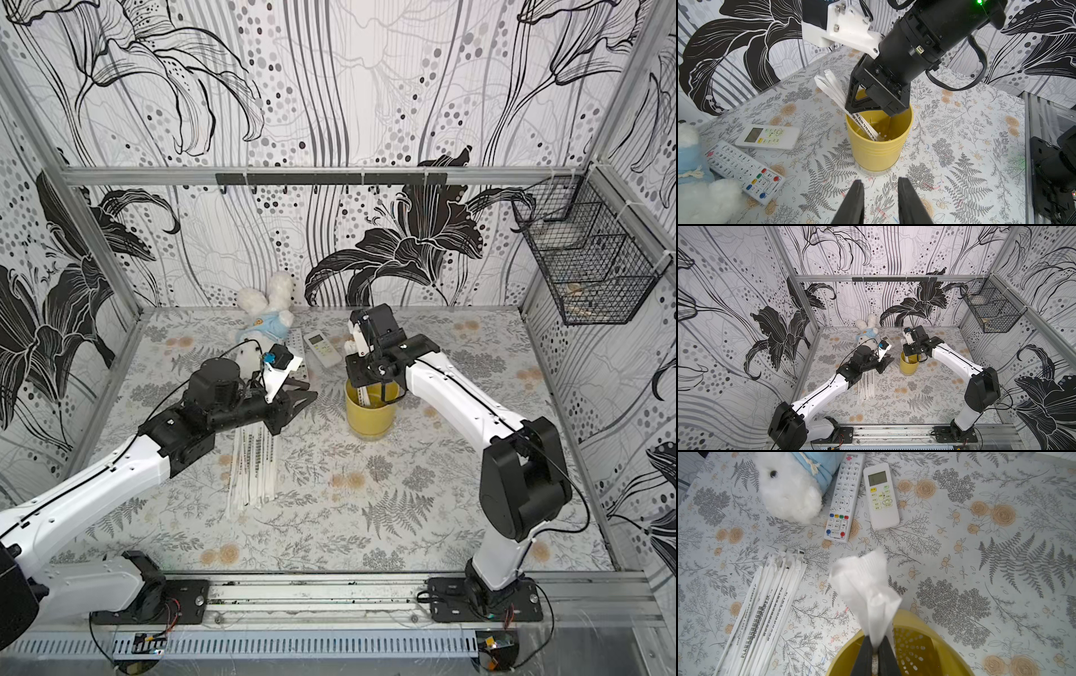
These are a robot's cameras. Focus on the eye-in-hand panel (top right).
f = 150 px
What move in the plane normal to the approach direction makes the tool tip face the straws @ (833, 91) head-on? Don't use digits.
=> left by sixty-five millimetres, then up by zero millimetres
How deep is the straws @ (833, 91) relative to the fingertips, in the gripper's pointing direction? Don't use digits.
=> one hundred thirty-six millimetres
